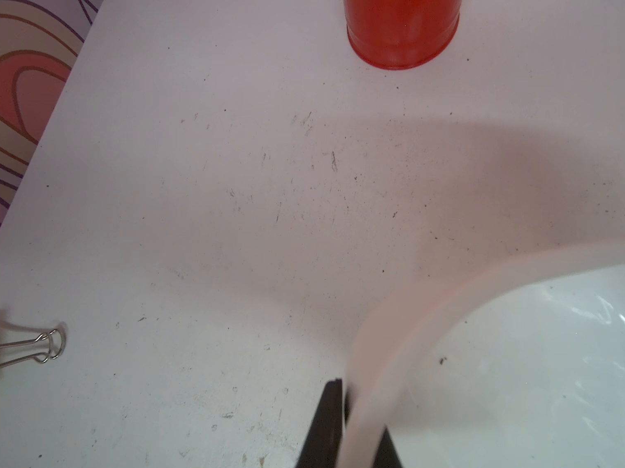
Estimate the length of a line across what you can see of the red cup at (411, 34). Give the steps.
Actual size ≈ 8.2 cm
Edge pixels: (348, 34), (453, 34)
Size in pixels = 453 - 348 = 105 px
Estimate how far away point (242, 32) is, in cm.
26.2
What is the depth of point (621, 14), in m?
0.201
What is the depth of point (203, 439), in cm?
18.5
